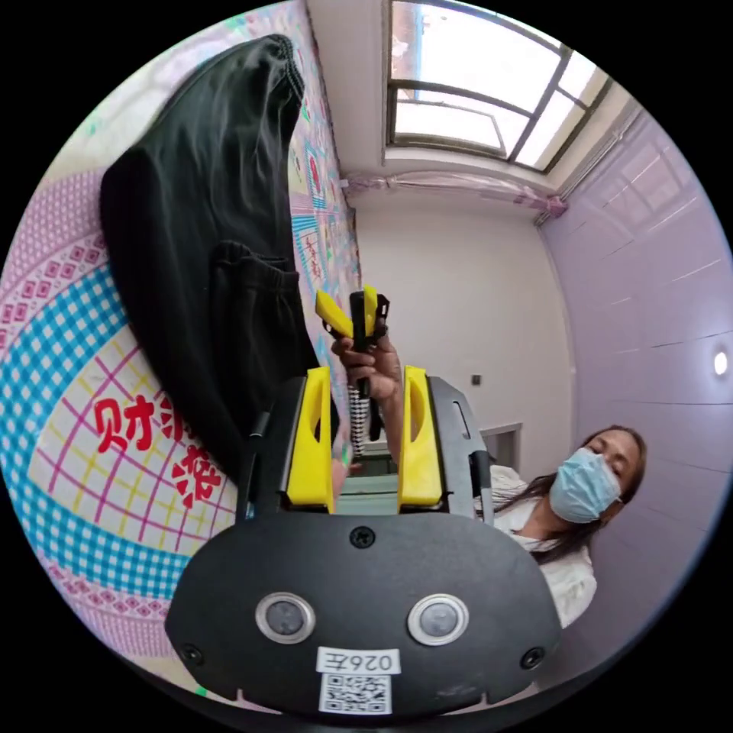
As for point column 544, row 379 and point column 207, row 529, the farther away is point column 544, row 379.
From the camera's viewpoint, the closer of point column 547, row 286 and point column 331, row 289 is point column 331, row 289.
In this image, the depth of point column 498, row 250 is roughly 157.2 centimetres.
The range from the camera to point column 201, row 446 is 11.9 centimetres.
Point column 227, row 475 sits 13.9 centimetres from the camera.
